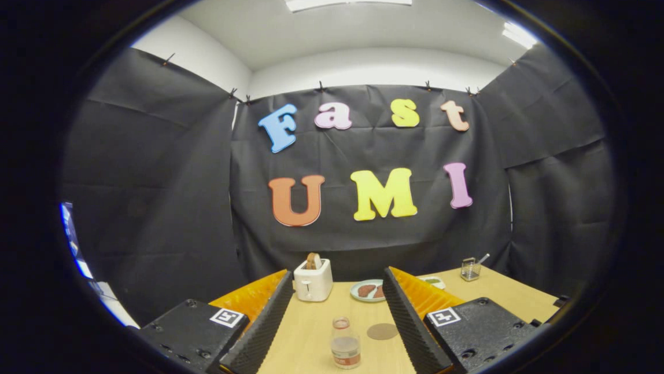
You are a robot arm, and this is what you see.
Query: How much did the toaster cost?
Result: I can't tell the toaster's price from the photo.
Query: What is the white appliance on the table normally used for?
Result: Toasting bread
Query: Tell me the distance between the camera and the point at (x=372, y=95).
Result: 43.7 inches.
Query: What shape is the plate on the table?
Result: The plate looks round.
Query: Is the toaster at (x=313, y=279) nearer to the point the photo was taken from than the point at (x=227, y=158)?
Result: yes
